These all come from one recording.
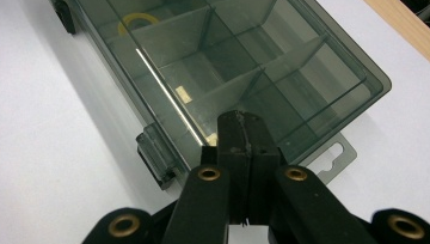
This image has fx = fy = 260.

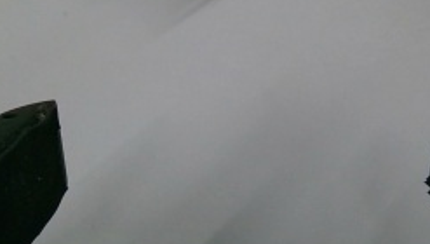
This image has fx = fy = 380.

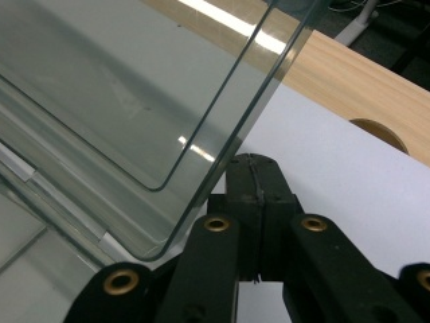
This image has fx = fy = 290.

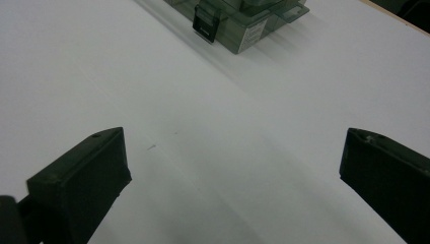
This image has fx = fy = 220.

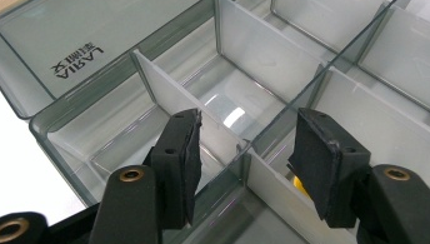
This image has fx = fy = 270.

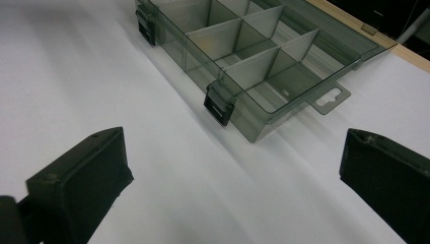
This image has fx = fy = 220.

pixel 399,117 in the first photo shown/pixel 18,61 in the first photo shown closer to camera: Pixel 18,61 in the first photo shown.
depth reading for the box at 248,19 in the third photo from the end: 18.2 cm.
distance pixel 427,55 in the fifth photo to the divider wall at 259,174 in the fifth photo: 9.9 cm.
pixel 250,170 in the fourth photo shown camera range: 15.3 cm.
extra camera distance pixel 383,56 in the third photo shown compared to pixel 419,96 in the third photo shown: 102.1 cm.
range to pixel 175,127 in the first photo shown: 11.5 cm.
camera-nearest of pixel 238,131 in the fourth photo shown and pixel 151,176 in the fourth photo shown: Pixel 151,176 in the fourth photo shown.
